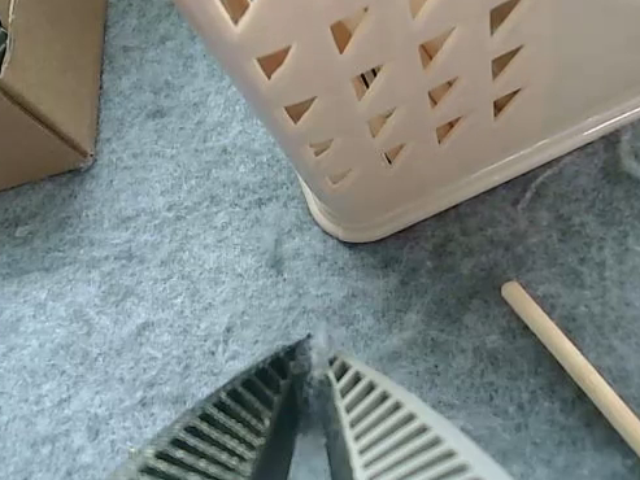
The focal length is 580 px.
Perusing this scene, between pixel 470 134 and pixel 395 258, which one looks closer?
pixel 470 134

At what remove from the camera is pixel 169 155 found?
0.223 metres

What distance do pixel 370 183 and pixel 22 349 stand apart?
13.8 centimetres

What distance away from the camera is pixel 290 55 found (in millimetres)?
113

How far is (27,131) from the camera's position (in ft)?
0.690

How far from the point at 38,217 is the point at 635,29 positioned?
0.209 meters

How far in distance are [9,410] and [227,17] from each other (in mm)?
162

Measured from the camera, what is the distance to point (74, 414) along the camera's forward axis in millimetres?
190

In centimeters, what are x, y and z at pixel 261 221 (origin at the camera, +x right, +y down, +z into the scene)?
(-2.0, -0.6, 19.8)

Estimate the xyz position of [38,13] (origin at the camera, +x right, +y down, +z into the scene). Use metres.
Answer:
(-0.101, -0.081, 0.217)

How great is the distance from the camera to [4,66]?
0.635 feet

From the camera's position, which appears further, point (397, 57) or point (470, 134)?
point (470, 134)

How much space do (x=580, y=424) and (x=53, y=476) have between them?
155mm

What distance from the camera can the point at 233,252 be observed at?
196 mm

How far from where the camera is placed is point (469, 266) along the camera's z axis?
6.64 inches

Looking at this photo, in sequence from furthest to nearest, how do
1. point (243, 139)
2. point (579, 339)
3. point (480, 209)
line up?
1. point (243, 139)
2. point (480, 209)
3. point (579, 339)

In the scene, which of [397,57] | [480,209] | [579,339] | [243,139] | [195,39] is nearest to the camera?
[397,57]

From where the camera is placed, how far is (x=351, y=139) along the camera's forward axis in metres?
0.141

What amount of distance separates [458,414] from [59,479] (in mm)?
124

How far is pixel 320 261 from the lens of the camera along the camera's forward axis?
0.184 metres

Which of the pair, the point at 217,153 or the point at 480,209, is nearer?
the point at 480,209

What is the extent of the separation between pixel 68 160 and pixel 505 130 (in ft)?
0.530

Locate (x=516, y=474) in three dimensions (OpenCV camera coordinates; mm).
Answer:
(49, 58, 143)
